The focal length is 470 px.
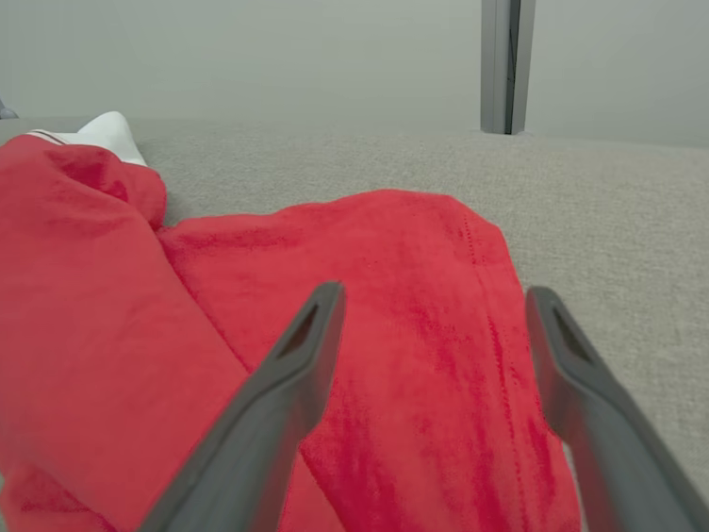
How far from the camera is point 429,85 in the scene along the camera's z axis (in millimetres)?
632

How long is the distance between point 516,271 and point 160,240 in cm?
18.0

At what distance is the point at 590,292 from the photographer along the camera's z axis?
189 millimetres

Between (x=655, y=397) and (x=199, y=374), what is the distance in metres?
0.16

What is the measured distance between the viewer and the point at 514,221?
0.785ft

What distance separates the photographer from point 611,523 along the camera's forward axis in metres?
0.06

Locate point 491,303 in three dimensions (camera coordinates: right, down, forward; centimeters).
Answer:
(5.4, 1.5, 17.8)

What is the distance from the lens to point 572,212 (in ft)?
0.78

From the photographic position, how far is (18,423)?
5.95 inches

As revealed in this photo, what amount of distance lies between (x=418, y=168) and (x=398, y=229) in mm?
99

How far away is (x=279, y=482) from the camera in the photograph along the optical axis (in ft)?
0.23

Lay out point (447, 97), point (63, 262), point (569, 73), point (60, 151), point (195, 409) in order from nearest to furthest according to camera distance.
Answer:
point (195, 409) < point (63, 262) < point (60, 151) < point (569, 73) < point (447, 97)

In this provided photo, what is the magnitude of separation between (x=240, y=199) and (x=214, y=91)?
56.7 centimetres

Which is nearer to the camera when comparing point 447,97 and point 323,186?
point 323,186

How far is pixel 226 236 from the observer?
0.819 feet

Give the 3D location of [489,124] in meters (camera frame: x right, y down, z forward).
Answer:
(0.188, -0.199, 0.628)

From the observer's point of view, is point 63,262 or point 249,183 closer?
point 63,262

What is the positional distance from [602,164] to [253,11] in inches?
22.43

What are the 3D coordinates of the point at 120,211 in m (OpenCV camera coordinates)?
(-0.109, -0.026, 0.239)

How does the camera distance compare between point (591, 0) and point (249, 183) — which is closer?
point (249, 183)

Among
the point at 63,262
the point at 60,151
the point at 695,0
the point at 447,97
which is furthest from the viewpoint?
the point at 447,97

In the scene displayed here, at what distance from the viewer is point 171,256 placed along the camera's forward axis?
0.25 m

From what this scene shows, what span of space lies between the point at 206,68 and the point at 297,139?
18.58 inches
